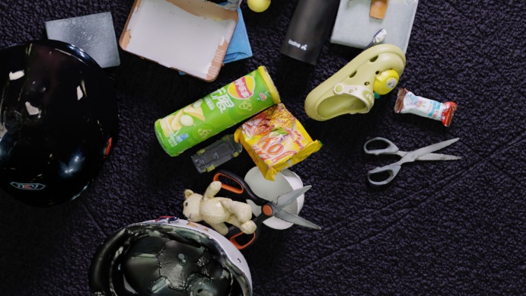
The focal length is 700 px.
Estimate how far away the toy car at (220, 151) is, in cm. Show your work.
Opposite edges: (196, 169), (240, 144)
Actual size across the line of sight ≈ 9.0 cm
Apparent size = √((240 - 196)² + (169 - 144)²) = 51 px
Depth = focal length · actual size / apparent size = 700 · 9.0 / 51 = 123.5 cm
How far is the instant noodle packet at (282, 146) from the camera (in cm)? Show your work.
Opposite edges: (257, 114), (296, 163)
Actual size across the line of sight ≈ 10.6 cm
Apparent size = √((296 - 257)² + (163 - 114)²) = 63 px
Depth = focal length · actual size / apparent size = 700 · 10.6 / 63 = 117.8 cm
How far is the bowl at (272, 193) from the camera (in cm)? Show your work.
Opposite edges: (283, 170), (283, 229)
Actual size across the line of sight ≈ 10.4 cm
Apparent size = 229 - 170 = 59 px
Depth = focal length · actual size / apparent size = 700 · 10.4 / 59 = 123.4 cm
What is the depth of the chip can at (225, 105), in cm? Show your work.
Opposite edges: (159, 142), (273, 82)
Actual size across the line of sight ≈ 22.2 cm
Apparent size = √((273 - 159)² + (142 - 82)²) = 129 px
Depth = focal length · actual size / apparent size = 700 · 22.2 / 129 = 120.5 cm
